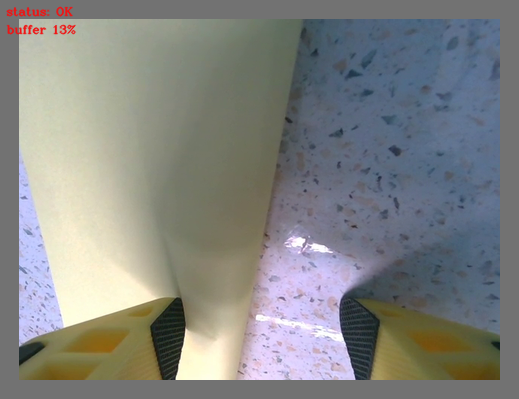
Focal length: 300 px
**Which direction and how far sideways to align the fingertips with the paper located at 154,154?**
left by 0.032 m

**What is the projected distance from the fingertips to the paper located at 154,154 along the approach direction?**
0.015 m

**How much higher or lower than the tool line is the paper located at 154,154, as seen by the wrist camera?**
up by 0.047 m

